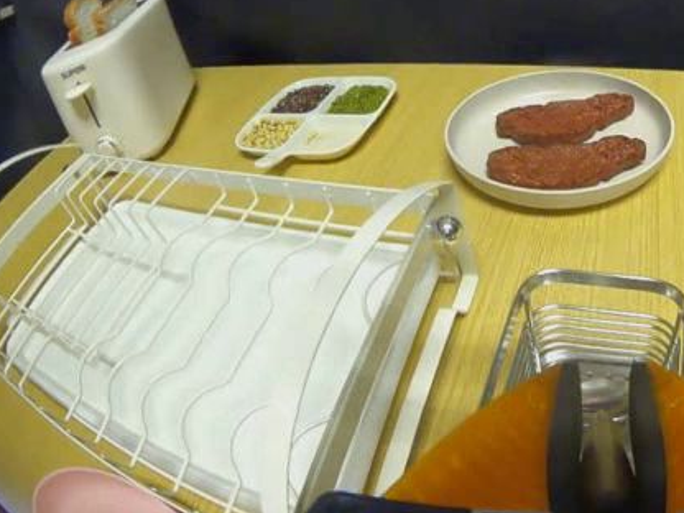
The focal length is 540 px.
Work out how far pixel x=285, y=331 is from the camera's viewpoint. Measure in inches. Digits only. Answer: 14.5
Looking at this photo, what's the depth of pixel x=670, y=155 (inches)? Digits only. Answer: 14.8
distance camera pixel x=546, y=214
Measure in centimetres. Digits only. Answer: 37.8
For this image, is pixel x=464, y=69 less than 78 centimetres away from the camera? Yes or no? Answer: yes
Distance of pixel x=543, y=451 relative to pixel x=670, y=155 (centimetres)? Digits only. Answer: 38.5
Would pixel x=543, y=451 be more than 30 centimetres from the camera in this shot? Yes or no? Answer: no
